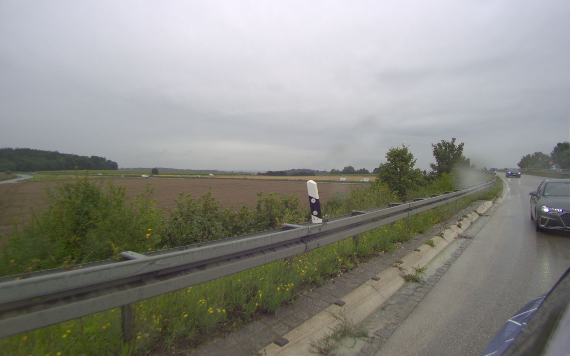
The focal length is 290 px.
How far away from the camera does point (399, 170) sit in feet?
74.4

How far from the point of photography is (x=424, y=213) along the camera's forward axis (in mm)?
7744

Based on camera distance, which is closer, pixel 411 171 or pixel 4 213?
pixel 4 213

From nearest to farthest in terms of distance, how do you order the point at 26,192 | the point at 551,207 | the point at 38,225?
the point at 38,225 → the point at 26,192 → the point at 551,207

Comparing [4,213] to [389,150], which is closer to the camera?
[4,213]

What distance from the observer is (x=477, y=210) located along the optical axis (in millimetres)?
11428

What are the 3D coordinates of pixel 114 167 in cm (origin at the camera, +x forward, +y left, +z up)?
(535, 303, 12)

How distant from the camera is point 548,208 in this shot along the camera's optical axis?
781cm

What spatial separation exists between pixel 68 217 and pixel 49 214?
0.97 feet

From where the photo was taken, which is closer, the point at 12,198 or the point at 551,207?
the point at 12,198

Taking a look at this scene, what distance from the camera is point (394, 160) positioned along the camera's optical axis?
23284mm

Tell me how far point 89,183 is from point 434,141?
36278mm

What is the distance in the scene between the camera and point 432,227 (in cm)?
772

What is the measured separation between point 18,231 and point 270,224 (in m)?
6.58

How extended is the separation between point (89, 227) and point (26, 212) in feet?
2.93

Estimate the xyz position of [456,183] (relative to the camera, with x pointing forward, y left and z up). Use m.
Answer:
(26.42, -15.74, -0.74)

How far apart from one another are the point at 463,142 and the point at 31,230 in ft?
125

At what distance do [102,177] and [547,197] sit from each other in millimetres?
10836

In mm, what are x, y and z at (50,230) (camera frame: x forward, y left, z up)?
(4964, 3896, -908)

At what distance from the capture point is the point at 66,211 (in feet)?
15.3

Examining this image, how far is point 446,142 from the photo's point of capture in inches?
1363

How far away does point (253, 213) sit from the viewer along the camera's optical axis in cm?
1023

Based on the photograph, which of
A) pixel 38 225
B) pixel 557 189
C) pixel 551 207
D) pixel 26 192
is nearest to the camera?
pixel 38 225
